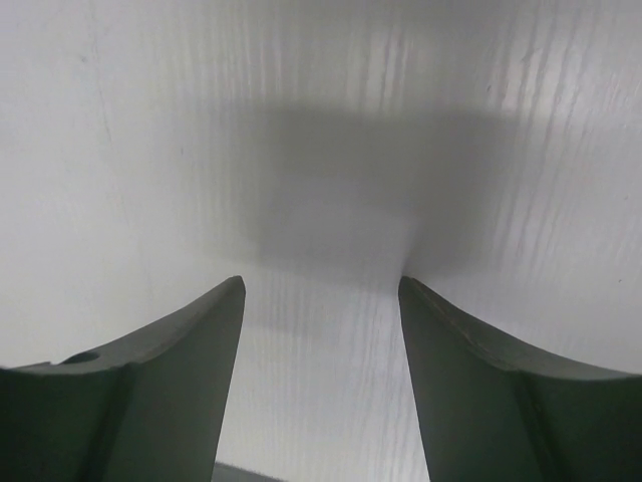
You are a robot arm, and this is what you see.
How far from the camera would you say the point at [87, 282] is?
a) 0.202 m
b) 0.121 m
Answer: a
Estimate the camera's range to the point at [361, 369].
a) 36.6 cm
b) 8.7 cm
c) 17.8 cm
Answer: c
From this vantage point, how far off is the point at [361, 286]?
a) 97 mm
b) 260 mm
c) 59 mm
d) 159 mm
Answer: d
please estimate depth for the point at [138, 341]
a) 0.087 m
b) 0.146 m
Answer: a
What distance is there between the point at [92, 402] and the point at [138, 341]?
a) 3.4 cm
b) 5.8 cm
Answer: a
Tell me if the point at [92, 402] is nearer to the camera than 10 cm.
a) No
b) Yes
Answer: b
